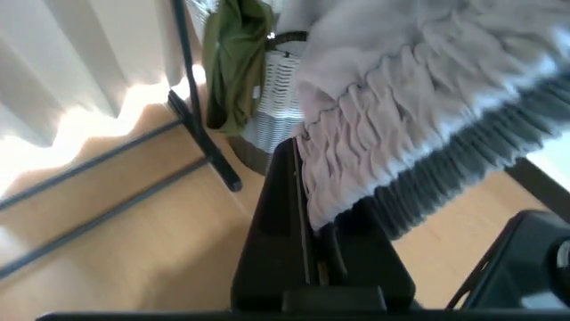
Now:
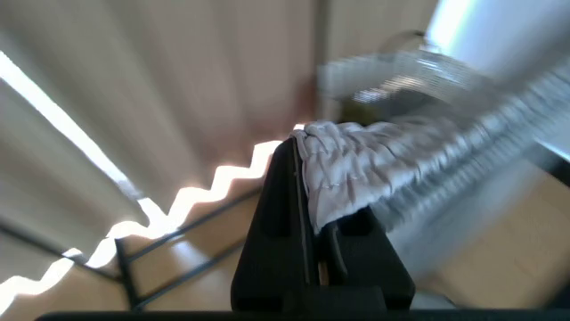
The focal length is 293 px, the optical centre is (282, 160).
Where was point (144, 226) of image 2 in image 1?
out of view
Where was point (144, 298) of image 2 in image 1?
out of view
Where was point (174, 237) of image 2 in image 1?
out of view
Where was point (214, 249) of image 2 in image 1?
[44, 233]
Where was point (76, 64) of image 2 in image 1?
out of view
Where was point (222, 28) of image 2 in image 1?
out of view
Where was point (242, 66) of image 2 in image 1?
out of view
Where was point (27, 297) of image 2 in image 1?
out of view
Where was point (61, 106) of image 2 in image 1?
out of view
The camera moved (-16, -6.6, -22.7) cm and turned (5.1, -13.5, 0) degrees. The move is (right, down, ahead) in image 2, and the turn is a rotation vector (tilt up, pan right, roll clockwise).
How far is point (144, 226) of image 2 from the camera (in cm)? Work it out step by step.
Same point in image 1: out of view, so can't triangulate
Depth ~ 106.6 cm
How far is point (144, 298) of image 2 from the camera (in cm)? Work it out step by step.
Same point in image 1: out of view, so can't triangulate
Depth ~ 93.4 cm
